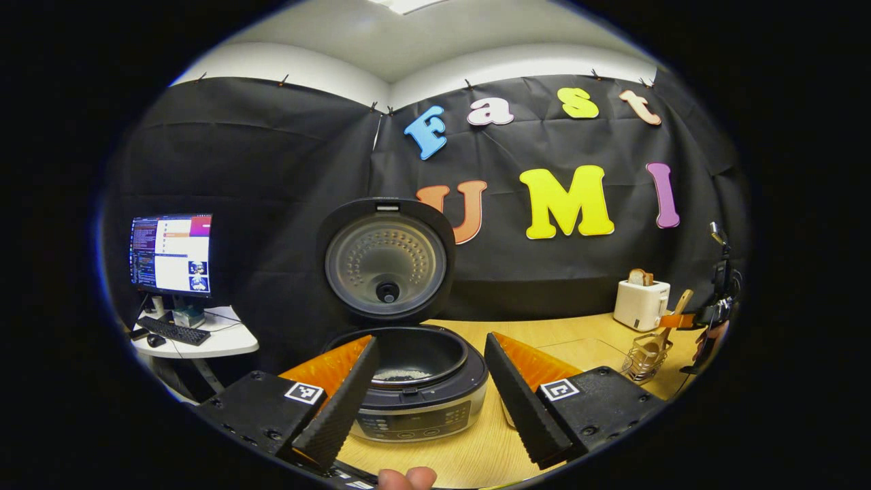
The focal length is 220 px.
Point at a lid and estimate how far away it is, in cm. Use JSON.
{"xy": [385, 237], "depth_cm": 30.6}
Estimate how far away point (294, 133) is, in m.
0.69
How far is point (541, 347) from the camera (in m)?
0.46
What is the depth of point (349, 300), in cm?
32.9
